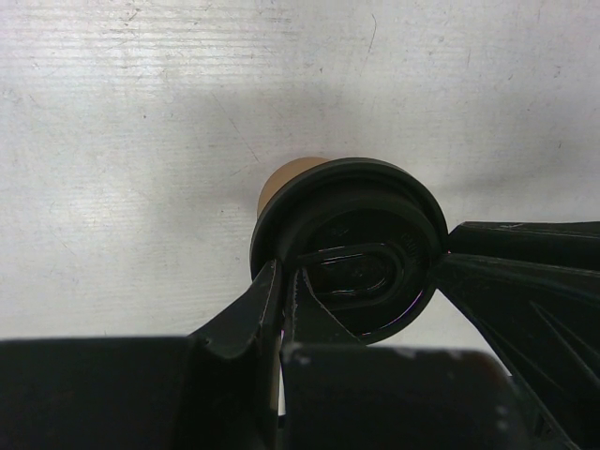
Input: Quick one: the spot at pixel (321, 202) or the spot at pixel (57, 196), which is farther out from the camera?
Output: the spot at pixel (57, 196)
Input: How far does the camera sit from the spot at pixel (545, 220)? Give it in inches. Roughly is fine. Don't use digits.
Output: twelve inches
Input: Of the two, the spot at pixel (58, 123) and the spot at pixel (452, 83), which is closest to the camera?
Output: the spot at pixel (58, 123)
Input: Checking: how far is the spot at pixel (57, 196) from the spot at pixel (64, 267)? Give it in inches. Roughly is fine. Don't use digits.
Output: two inches
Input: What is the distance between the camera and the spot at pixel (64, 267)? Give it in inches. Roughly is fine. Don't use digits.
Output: nine inches
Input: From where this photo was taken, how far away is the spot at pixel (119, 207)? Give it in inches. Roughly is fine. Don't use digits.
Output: nine inches
